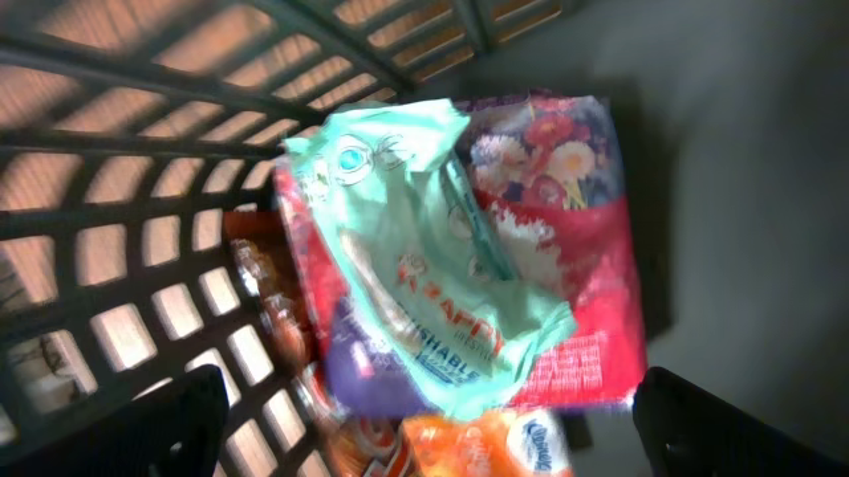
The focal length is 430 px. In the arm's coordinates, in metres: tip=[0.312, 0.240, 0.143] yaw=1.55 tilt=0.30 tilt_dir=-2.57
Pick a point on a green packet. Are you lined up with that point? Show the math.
Green packet: at (467, 322)
Spot straight below the gripper: (443, 331)
Error right in the image ≈ 0.007 m
Error up in the image ≈ 0.001 m
Image right, in the arm's axes = (cos(yaw), sin(yaw)) = (cos(1.55), sin(1.55)) = (0.021, 1.000)
Image up, in the arm's axes = (-sin(yaw), cos(yaw)) = (-1.000, 0.021)
Move = error right × image right + error up × image up = 0.007 × (0.021, 1.000) + 0.001 × (-1.000, 0.021) = (-0.001, 0.007) m
New position = tip + move = (0.312, 0.240) + (-0.001, 0.007) = (0.311, 0.247) m
Length of the move = √((-0.001)² + 0.007²) = 0.007 m
Lined up (within 0.02 m)? 0.007 < 0.02, so yes
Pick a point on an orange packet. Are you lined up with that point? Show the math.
Orange packet: at (506, 444)
Spot straight below the gripper: (443, 331)
Error right in the image ≈ 0.023 m
Error up in the image ≈ -0.085 m
Image right, in the arm's axes = (cos(yaw), sin(yaw)) = (cos(1.55), sin(1.55)) = (0.021, 1.000)
Image up, in the arm's axes = (-sin(yaw), cos(yaw)) = (-1.000, 0.021)
Move = error right × image right + error up × image up = 0.023 × (0.021, 1.000) + (-0.085) × (-1.000, 0.021) = (0.085, 0.021) m
New position = tip + move = (0.312, 0.240) + (0.085, 0.021) = (0.397, 0.261) m
Length of the move = √(0.085² + 0.021²) = 0.088 m
Lined up (within 0.02 m)? 0.088 ≥ 0.02, so no
